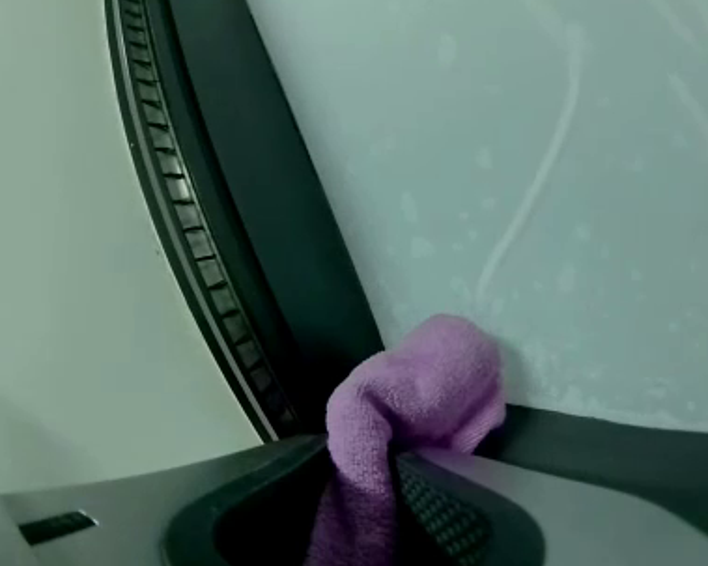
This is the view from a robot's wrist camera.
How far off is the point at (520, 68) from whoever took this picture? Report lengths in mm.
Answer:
About 62mm
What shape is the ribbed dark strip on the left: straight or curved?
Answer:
Curved.
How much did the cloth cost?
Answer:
Can't tell from the photo.
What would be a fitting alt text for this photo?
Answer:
A gripper holds a fuzzy purple cloth against a pale, smudged surface with a dark edge.
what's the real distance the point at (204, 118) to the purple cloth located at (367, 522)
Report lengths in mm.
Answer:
About 209mm
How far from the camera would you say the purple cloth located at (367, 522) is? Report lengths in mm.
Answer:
About 86mm
